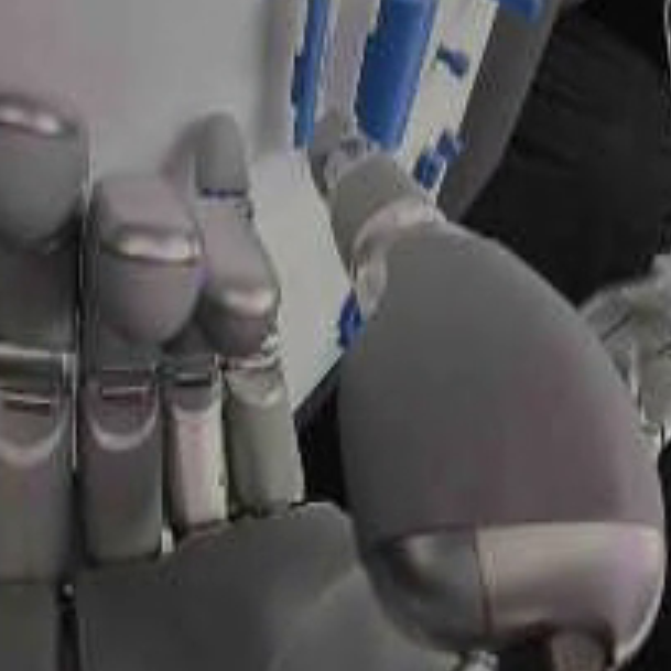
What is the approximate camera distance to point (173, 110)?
112 millimetres

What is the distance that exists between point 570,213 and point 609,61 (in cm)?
146.4

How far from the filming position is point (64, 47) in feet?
0.248

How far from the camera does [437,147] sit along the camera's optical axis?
0.325 meters

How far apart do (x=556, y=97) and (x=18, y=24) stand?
7.000 feet

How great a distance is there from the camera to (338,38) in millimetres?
152

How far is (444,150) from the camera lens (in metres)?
0.321

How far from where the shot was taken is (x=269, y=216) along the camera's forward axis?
0.603 feet

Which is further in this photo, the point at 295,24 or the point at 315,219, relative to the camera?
the point at 315,219

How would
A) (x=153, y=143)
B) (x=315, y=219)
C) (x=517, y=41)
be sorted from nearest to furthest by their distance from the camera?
(x=153, y=143)
(x=315, y=219)
(x=517, y=41)

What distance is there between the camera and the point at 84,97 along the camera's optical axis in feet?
0.285

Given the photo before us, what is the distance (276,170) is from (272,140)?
0.014 m

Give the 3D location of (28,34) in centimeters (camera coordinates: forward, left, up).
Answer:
(6.7, 6.3, 4.8)

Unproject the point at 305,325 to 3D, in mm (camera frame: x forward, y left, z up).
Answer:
(298, 20, 5)

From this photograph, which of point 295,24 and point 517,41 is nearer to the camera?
point 295,24

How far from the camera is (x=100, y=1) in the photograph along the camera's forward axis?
0.251ft

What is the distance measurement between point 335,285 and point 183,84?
0.659 ft

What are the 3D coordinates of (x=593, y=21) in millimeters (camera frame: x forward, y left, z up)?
(2396, -1798, 1625)

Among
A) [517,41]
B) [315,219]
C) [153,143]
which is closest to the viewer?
[153,143]

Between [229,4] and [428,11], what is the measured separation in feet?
0.250

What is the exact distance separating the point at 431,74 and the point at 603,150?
1.803 metres

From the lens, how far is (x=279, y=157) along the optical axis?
0.167 meters
